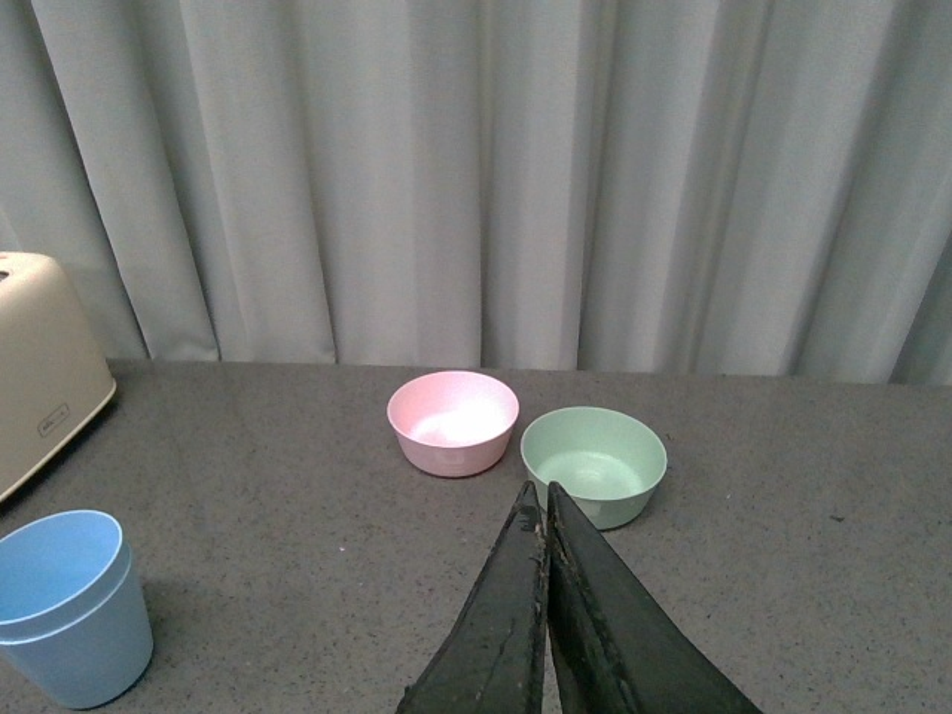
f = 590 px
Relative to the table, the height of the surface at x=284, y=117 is 27.7 centimeters.
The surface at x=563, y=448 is 1.6 centimeters above the table.
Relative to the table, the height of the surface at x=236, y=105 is 28.9 centimeters.
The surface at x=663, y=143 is 24.9 centimeters above the table.
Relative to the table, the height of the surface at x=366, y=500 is 0.0 centimeters.
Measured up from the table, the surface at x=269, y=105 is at 28.8 centimeters.
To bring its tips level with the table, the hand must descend 28.4 centimeters.
